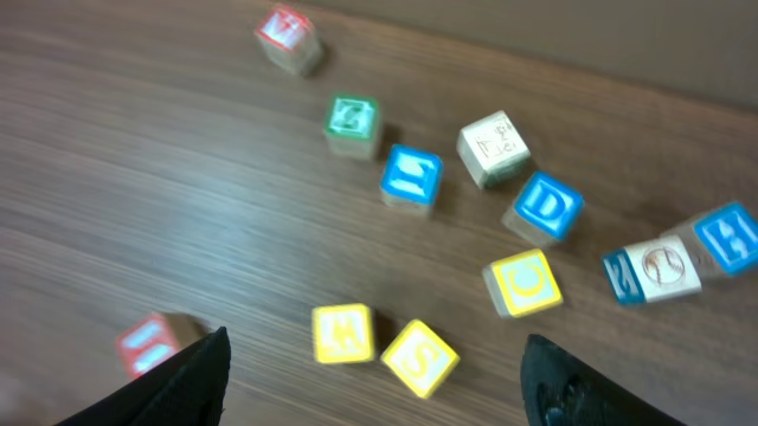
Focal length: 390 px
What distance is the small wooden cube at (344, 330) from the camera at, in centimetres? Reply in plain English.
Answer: The estimated depth of the small wooden cube at (344, 330) from the camera is 21.0 cm.
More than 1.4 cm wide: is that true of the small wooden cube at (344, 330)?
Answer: Yep
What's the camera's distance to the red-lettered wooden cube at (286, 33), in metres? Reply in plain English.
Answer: The red-lettered wooden cube at (286, 33) is at a depth of 0.272 m.
